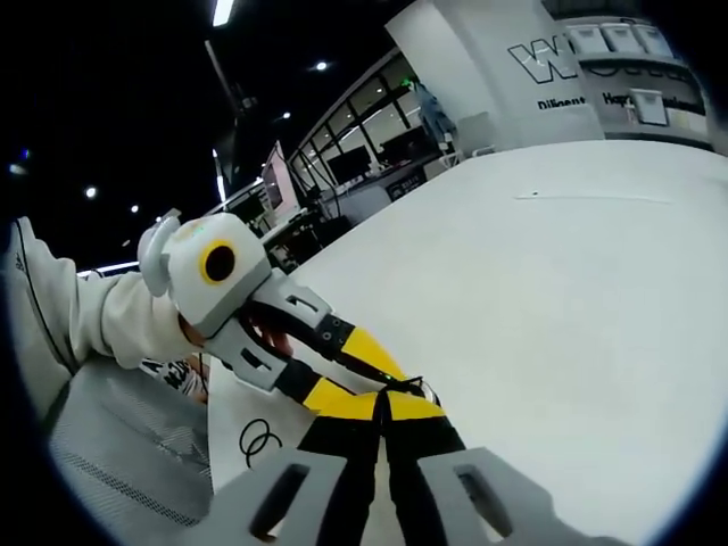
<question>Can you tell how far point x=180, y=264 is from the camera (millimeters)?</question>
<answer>Its depth is about 108 millimeters.</answer>
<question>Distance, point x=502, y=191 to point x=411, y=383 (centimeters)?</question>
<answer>Looks like 41.9 centimeters.</answer>
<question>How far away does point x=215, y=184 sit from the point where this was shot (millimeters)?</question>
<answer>Around 3955 millimeters.</answer>
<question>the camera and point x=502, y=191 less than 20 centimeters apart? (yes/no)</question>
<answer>No</answer>
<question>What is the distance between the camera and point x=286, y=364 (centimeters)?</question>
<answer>The camera is 13.3 centimeters from point x=286, y=364.</answer>
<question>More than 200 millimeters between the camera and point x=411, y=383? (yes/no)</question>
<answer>No</answer>
